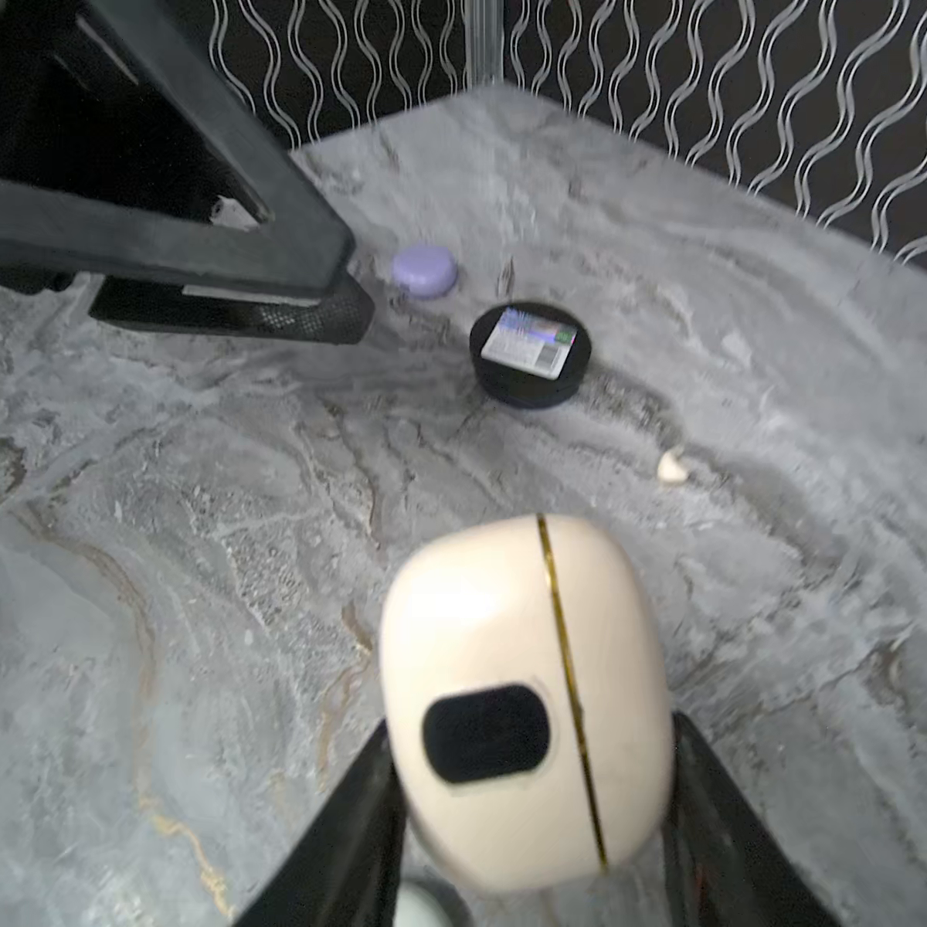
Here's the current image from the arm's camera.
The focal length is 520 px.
[request] Confirm or deny: the cream charging case seen at [524, 699] is wider than 2 cm. (Y/N)
[reply] Y
[request] Nearer to camera: the lilac case seen at [424, 267], or the cream charging case seen at [524, 699]?
[reply] The cream charging case
[request] Determine the distance from the lilac case seen at [424, 267] to the cream charging case seen at [524, 699].
[reply] 37.4 cm
